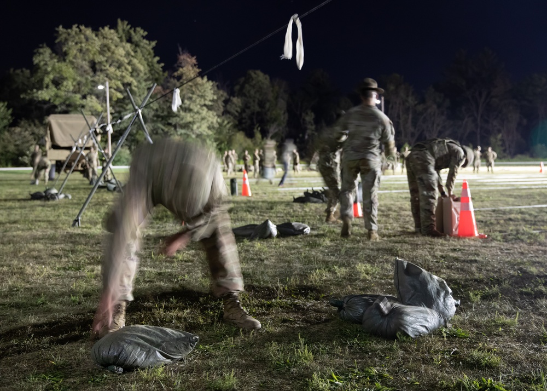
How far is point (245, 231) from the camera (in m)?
7.418
